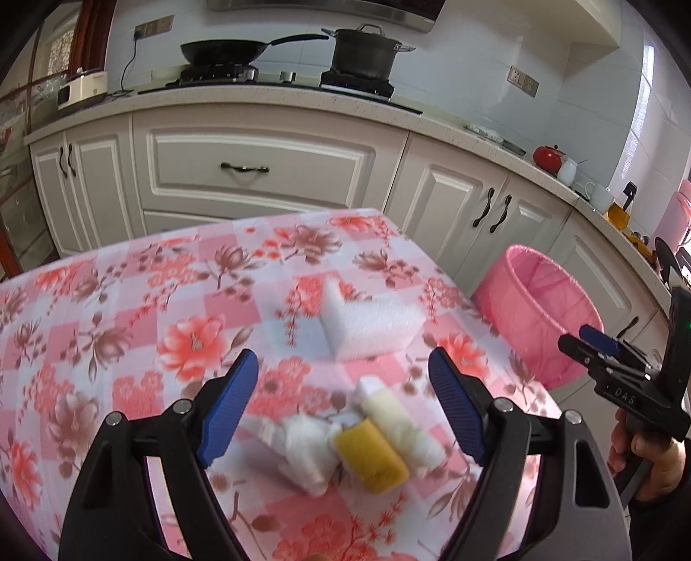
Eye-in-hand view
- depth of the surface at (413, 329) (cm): 25.4
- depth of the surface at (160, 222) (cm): 68.7
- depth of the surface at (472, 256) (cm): 76.7
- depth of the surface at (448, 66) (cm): 78.2
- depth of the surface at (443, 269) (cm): 80.6
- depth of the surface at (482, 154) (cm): 51.9
